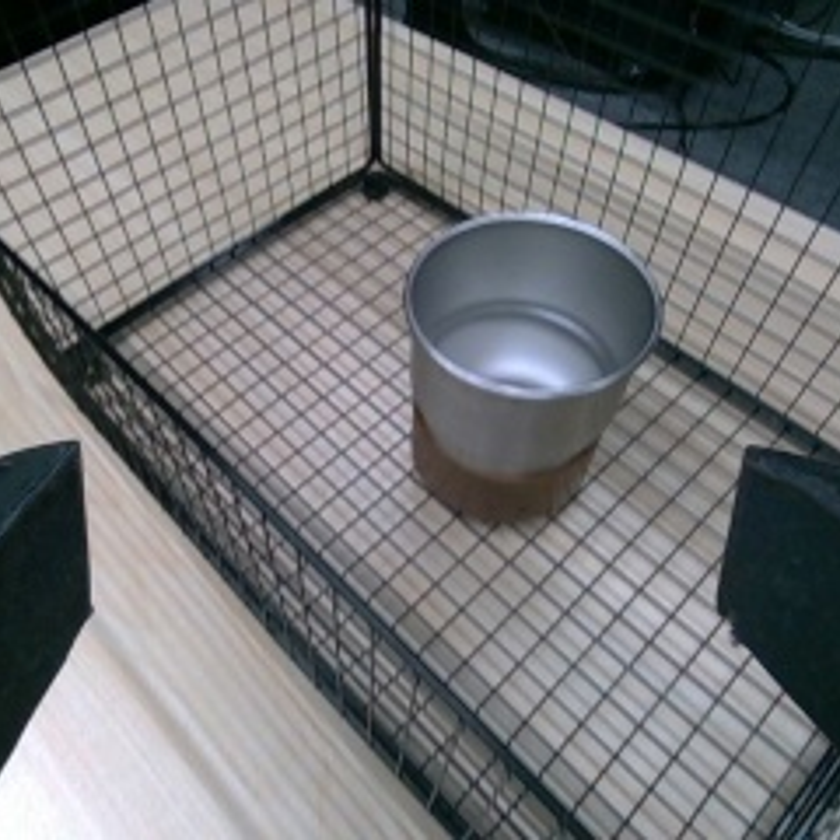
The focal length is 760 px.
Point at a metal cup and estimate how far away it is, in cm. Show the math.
Location: (533, 295)
Endpoints: (533, 215), (533, 474)
Size in pixels = 474 − 215 = 259 px
Real size ≈ 8.8 cm
Depth = focal length × real size ÷ size in pixels = 760 × 8.8 ÷ 259 = 25.8 cm
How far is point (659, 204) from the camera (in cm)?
38.9
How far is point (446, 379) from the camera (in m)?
0.23
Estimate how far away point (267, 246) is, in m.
0.39
